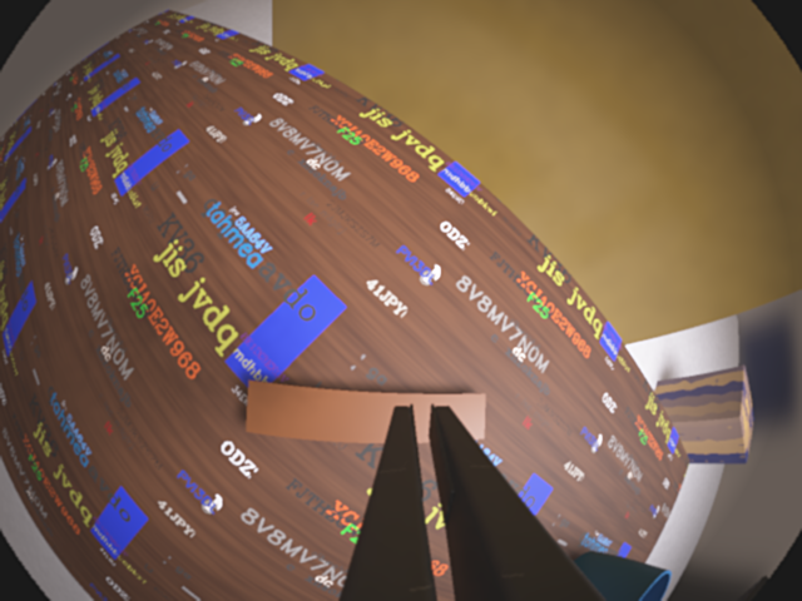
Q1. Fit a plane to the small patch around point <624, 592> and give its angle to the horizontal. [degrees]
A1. 89

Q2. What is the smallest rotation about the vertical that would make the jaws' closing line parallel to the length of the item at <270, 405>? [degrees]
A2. 2

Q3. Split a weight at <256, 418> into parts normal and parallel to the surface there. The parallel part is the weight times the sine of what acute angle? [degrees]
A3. 0

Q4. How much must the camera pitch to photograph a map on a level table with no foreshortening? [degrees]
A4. 22

